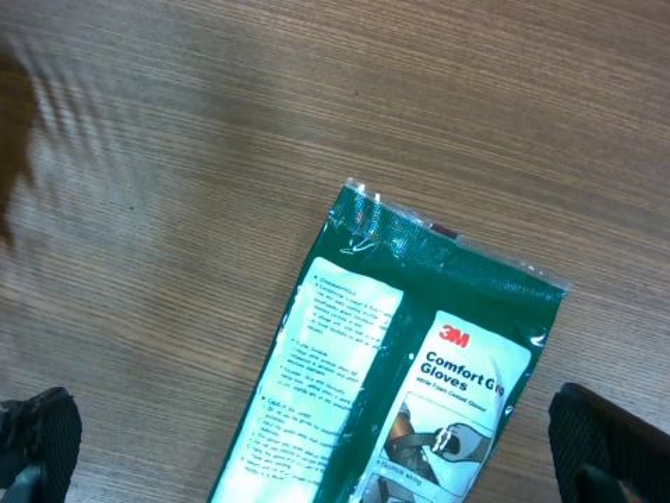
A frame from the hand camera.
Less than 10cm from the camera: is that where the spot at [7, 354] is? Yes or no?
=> no
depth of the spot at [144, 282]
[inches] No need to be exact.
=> 10in
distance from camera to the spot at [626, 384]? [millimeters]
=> 267mm
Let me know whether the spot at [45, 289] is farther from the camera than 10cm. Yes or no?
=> yes
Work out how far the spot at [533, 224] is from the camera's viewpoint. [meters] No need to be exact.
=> 0.27m
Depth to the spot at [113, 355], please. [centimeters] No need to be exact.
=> 24cm
